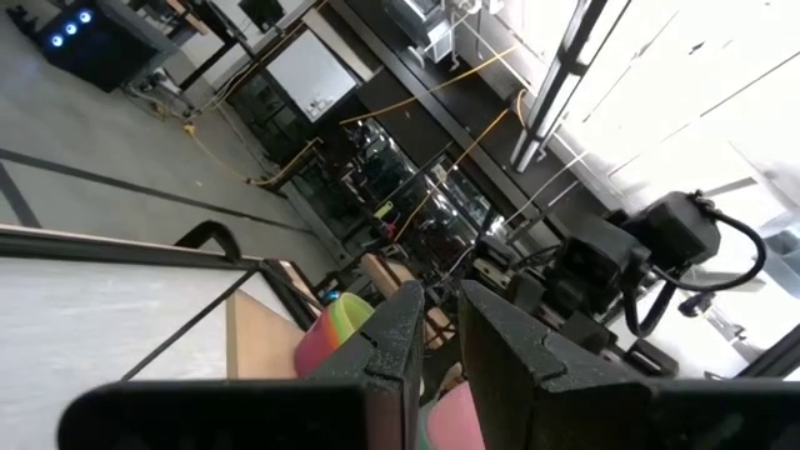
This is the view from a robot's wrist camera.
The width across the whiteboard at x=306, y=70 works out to 0.85 metres.
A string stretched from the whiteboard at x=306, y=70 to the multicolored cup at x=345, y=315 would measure 4.76 metres.
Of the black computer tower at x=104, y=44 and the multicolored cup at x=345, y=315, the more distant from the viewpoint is the black computer tower.
